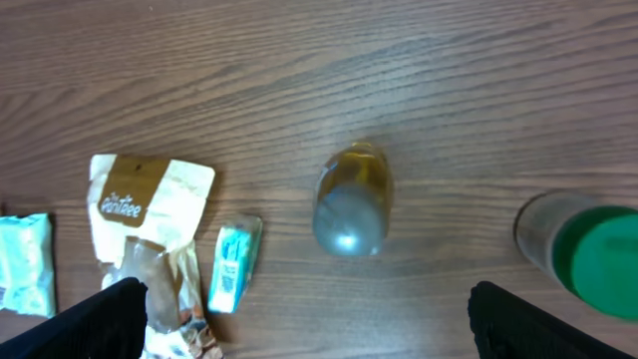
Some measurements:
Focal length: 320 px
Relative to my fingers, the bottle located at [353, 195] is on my right.
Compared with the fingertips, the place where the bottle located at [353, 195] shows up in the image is higher.
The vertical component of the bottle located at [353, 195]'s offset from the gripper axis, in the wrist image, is 7 mm up.
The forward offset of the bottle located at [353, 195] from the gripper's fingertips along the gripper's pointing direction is 49 mm.
